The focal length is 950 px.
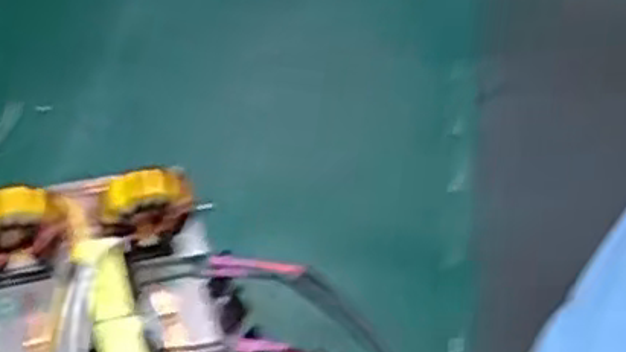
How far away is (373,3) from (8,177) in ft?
1.036

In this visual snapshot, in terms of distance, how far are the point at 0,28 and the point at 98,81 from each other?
2.89 inches

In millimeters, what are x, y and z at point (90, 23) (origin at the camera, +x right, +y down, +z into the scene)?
(-152, -104, 638)

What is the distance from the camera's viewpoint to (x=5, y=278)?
48.5 cm

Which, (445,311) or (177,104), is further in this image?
(177,104)

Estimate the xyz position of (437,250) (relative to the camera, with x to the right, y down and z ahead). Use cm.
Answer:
(7.0, 4.2, 54.1)

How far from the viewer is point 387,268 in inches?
20.66

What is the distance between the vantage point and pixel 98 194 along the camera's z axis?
536 millimetres

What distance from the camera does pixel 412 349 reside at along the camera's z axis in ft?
1.649

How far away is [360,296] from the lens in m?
0.512

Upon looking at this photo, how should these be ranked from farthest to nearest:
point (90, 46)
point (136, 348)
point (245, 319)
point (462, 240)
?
point (90, 46) > point (462, 240) > point (245, 319) > point (136, 348)

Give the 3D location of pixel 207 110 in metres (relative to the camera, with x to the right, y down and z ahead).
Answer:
(-0.070, -0.044, 0.626)

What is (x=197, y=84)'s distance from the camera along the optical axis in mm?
639

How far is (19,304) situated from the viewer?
482mm

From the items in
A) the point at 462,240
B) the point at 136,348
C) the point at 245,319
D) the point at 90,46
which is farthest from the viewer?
the point at 90,46

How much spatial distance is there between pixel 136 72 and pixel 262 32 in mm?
101

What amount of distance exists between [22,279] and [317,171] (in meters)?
0.204

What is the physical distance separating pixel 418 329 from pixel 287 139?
0.171 m

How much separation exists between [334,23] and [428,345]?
28.4cm

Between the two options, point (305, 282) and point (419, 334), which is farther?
point (419, 334)

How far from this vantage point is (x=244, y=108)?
2.087 ft

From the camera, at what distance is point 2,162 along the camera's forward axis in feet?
1.776

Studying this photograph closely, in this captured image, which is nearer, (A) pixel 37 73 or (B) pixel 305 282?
(B) pixel 305 282
